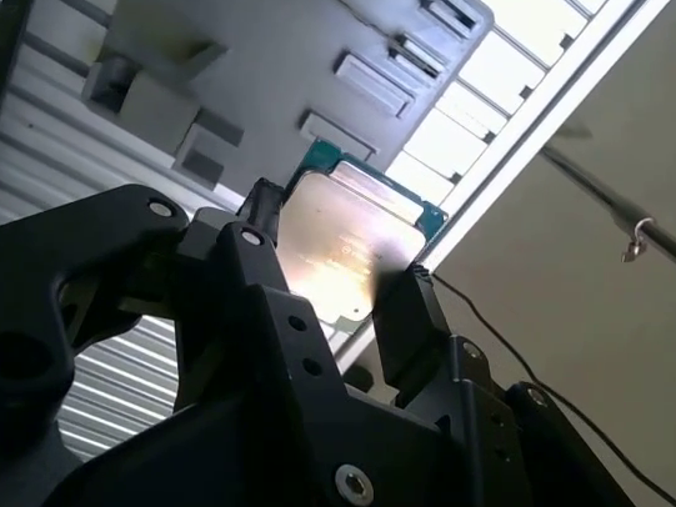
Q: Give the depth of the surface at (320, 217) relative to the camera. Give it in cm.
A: About 13.8 centimeters.
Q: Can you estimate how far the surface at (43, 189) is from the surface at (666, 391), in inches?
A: About 76.5 inches.
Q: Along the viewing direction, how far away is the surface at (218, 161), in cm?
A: About 37.5 centimeters.
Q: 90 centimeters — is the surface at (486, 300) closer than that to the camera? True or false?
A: False.
